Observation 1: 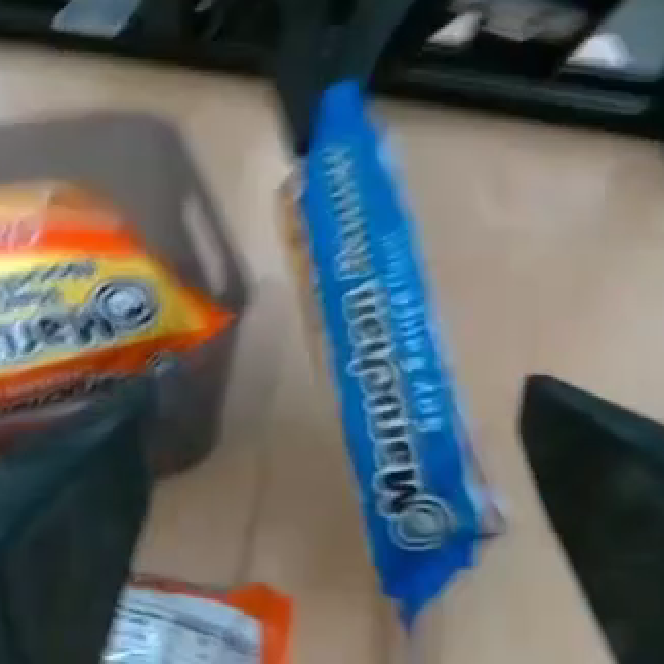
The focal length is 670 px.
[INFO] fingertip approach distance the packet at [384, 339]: 4.3 centimetres.
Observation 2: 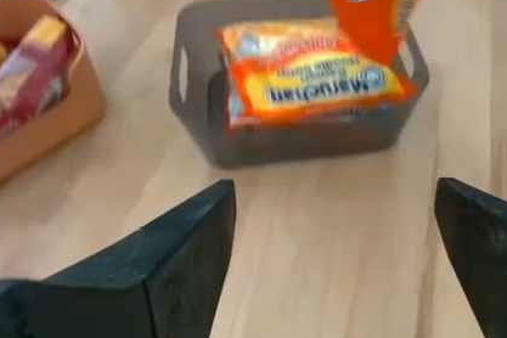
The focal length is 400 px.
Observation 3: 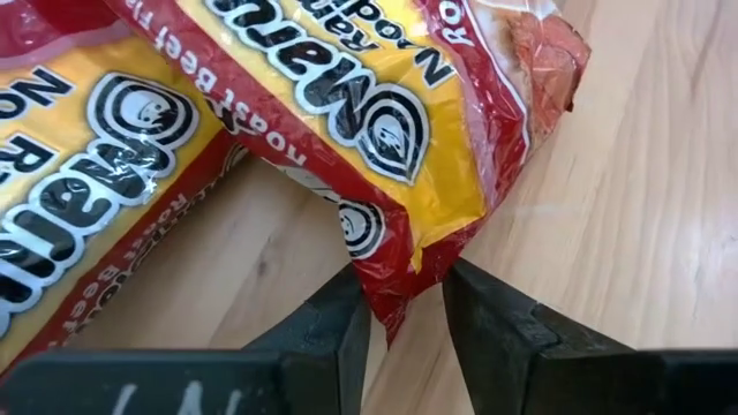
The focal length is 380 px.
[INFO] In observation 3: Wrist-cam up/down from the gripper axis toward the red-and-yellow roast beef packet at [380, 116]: Up.
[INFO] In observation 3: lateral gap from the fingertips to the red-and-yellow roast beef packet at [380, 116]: Left by 0.8 centimetres.
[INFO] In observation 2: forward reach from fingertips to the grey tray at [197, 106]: 22.4 centimetres.
